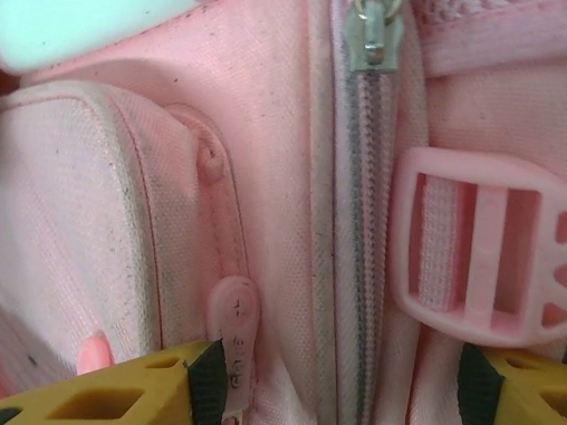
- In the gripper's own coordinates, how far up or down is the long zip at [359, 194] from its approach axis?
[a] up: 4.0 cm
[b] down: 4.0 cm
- a
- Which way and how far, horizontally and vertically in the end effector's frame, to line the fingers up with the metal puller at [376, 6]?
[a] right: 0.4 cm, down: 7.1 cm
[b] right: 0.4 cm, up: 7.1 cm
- b
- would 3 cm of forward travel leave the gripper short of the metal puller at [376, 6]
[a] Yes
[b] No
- b
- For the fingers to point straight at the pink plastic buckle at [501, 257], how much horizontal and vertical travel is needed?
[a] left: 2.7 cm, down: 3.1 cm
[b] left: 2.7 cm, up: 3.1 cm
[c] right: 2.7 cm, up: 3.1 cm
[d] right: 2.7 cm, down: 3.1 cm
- c
